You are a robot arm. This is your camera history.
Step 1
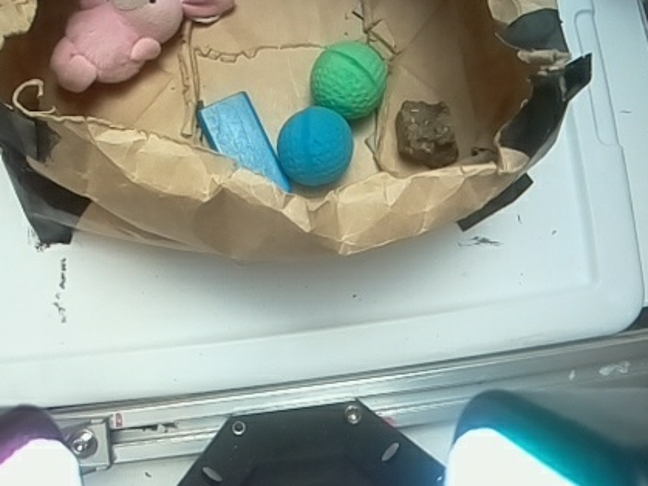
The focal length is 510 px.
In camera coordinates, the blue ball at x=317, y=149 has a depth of 27.3 centimeters.
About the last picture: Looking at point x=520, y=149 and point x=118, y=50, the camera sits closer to point x=520, y=149.
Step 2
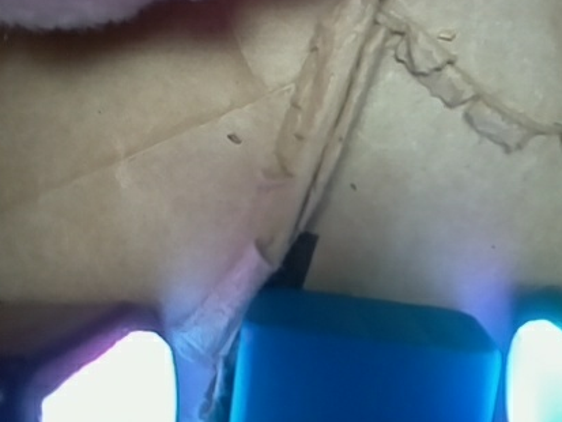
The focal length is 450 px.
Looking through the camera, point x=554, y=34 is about 5.7 centimeters away.
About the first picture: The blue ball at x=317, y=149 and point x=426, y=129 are 6.5 centimeters apart.
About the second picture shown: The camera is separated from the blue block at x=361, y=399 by 5.2 centimeters.
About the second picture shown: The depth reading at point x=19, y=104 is 7.0 centimeters.
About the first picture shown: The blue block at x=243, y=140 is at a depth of 28.1 centimeters.
